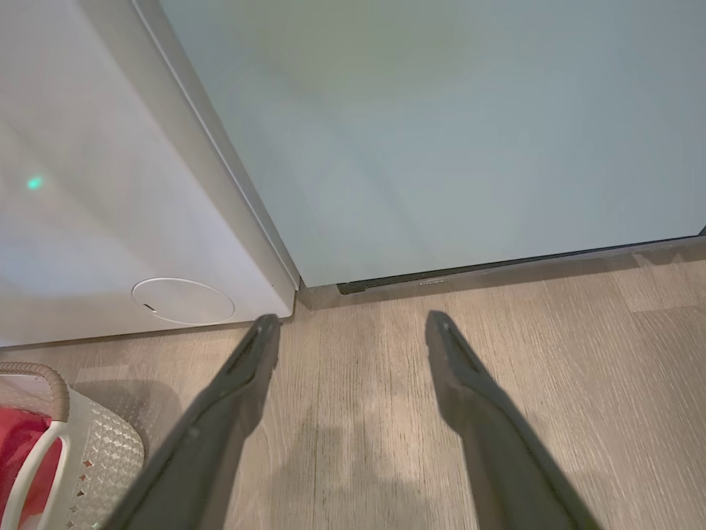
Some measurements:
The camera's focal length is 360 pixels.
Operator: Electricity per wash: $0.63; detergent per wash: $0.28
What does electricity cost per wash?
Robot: Electricity costs $0.63 per wash.
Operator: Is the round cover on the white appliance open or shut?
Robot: The round cover is shut.
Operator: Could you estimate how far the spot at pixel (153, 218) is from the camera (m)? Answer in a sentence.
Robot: The camera is 0.289 m from the spot at pixel (153, 218).
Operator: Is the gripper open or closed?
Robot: Open
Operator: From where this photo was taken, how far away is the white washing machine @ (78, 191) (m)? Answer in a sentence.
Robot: The white washing machine @ (78, 191) sits about 0.261 m away.
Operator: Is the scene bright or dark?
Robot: Fairly bright
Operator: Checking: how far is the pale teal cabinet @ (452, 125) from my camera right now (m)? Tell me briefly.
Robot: Depth: 0.237 m.
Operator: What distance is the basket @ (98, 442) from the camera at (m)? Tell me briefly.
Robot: Depth: 0.338 m.
